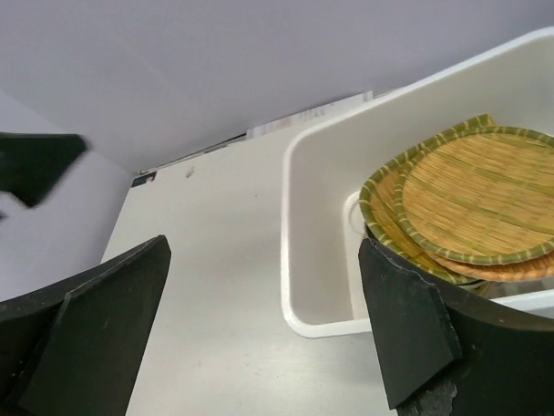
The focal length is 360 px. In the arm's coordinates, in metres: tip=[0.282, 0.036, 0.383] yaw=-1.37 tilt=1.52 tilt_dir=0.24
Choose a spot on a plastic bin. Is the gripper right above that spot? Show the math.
Plastic bin: at (517, 82)
Spot straight below the gripper: (451, 377)
Error right in the image ~ 0.167 m
Error up in the image ~ 0.275 m
Image right, in the arm's axes = (cos(yaw), sin(yaw)) = (cos(-1.37), sin(-1.37)) = (0.199, -0.980)
Image up, in the arm's axes = (-sin(yaw), cos(yaw)) = (0.980, 0.199)
Move = error right * image right + error up * image up = 0.167 * (0.199, -0.980) + 0.275 * (0.980, 0.199) = (0.303, -0.109) m
New position = tip + move = (0.282, 0.036) + (0.303, -0.109) = (0.585, -0.073) m
Length of the move = sqrt(0.303**2 + (-0.109)**2) = 0.322 m
Lined up (within 0.02 m)? 0.322 >= 0.02, so no
